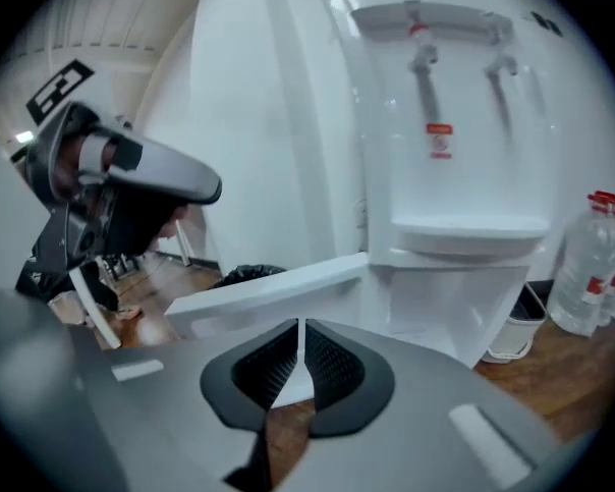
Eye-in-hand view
camera to the surface at <362, 121> distance pls
(1) 13.2 centimetres
(2) 6.8 centimetres
(3) 25.9 centimetres

1

Find the distance between the surface at <392, 158> and the camera.
(1) 27.7 centimetres
(2) 14.9 centimetres

2

How far is the surface at <276, 187> from where the picture was taken?
(1) 84.9 centimetres
(2) 41.7 centimetres

2

Report the point-to-point distance between the surface at <217, 205> and the surface at <413, 305>.
(1) 75.4 centimetres
(2) 37.8 centimetres

1

Say which is more distant from the camera: the surface at <202, 238> or the surface at <365, 287>.
(1) the surface at <365, 287>
(2) the surface at <202, 238>

2

what's the gap in depth from the surface at <413, 305> to the surface at <217, 205>
(1) 13.4 centimetres
(2) 38.6 centimetres
(3) 65.5 centimetres
(4) 22.7 centimetres

4

